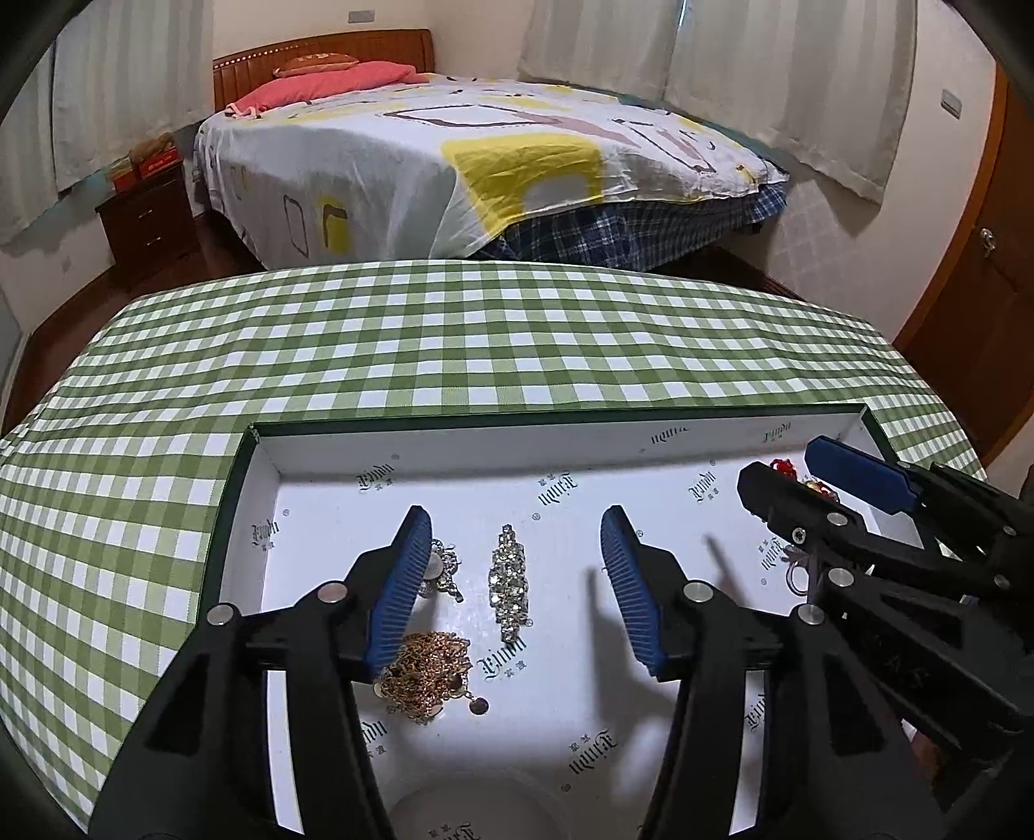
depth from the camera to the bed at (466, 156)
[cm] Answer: Looks like 29.4cm.
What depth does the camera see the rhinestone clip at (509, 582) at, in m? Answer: The rhinestone clip at (509, 582) sits about 0.139m away.
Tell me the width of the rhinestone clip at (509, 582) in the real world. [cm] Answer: About 1.5cm.
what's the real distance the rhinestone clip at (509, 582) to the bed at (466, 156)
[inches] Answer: I'd say 13.1in.
